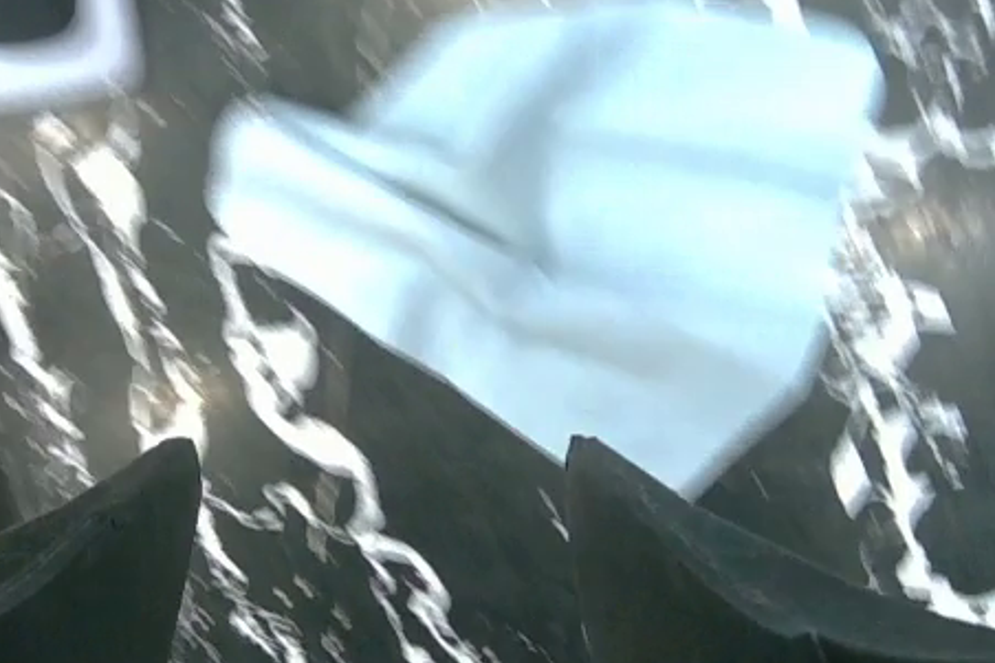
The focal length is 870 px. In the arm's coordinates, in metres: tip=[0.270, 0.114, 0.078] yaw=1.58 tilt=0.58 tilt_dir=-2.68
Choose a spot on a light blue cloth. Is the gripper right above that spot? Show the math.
Light blue cloth: at (575, 208)
Going straight down, the gripper lands at: (458, 339)
Error right in the image ≈ 0.026 m
Error up in the image ≈ 0.034 m
Image right, in the arm's axes = (cos(yaw), sin(yaw)) = (cos(1.58), sin(1.58)) = (-0.009, 1.000)
Image up, in the arm's axes = (-sin(yaw), cos(yaw)) = (-1.000, -0.009)
Move = error right × image right + error up × image up = 0.026 × (-0.009, 1.000) + 0.034 × (-1.000, -0.009) = (-0.034, 0.026) m
Goal = tip + move = (0.270, 0.114) + (-0.034, 0.026) = (0.236, 0.140) m
Distance to move = √((-0.034)² + 0.026²) = 0.043 m
Lined up (within 0.02 m)? 0.043 ≥ 0.02, so no
